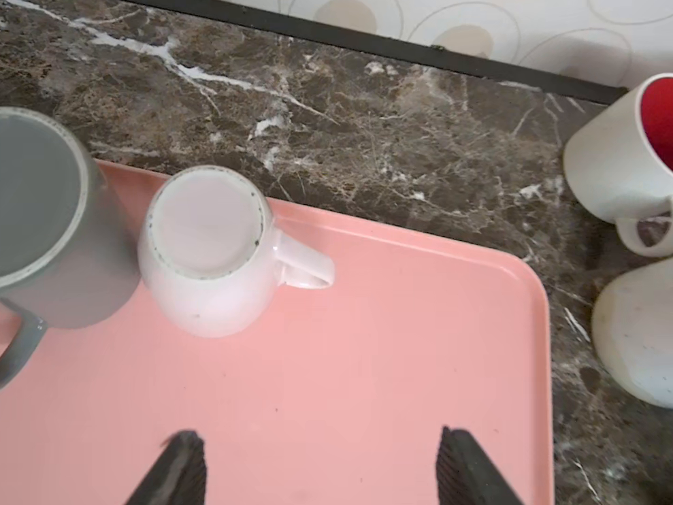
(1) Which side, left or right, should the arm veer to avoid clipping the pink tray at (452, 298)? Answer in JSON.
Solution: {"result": "left"}
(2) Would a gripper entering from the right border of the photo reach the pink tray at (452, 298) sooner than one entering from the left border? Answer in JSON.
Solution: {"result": "yes"}
